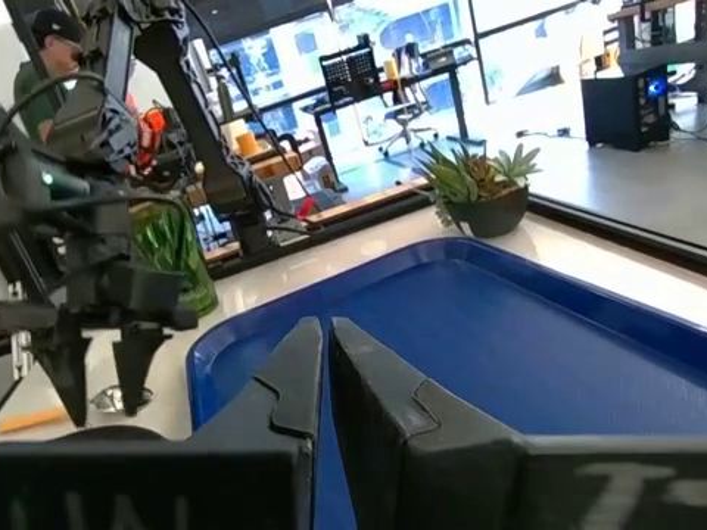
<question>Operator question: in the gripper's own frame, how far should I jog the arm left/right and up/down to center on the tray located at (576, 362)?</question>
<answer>Move 7.8 inches right and 5.2 inches down.</answer>
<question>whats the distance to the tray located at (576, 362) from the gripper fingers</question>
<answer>It measures 12.2 inches.</answer>
